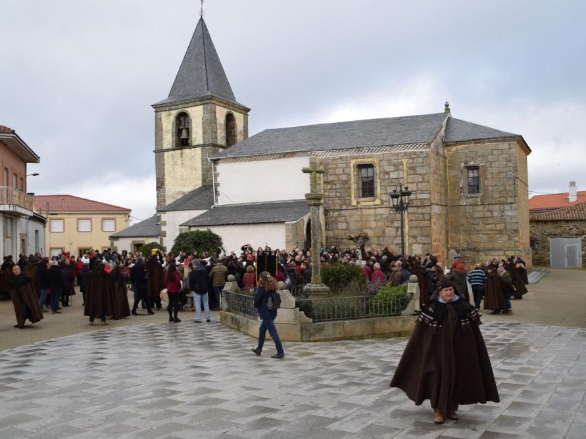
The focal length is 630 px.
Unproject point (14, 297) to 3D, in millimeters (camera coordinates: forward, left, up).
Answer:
(13747, 6145, -1721)

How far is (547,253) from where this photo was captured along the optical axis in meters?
38.7

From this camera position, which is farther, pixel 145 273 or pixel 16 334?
pixel 145 273

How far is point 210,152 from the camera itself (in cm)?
3789

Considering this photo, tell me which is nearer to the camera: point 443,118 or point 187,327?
point 187,327

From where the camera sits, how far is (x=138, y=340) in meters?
12.5

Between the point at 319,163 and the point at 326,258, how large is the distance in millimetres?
10336

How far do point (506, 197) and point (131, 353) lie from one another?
23.4 metres

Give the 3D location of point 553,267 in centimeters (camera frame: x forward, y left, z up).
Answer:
(3803, -1568, -287)

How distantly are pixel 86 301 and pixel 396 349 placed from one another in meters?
7.64

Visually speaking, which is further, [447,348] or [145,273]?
[145,273]

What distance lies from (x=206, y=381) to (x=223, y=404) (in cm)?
133

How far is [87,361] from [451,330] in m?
6.37

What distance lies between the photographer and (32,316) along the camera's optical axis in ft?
45.9

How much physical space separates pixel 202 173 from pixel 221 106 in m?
4.46

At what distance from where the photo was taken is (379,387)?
814cm

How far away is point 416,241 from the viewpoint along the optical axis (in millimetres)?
28853

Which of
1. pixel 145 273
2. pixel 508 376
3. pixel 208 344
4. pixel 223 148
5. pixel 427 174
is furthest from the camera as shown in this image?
pixel 223 148

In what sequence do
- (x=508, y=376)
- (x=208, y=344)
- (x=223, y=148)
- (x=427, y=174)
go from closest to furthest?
(x=508, y=376) < (x=208, y=344) < (x=427, y=174) < (x=223, y=148)

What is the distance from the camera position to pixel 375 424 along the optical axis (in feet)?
21.2

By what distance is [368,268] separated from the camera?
18134 mm

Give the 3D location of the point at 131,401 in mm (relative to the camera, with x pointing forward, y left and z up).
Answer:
(7511, 1938, -2187)

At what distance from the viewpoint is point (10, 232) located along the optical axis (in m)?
25.9
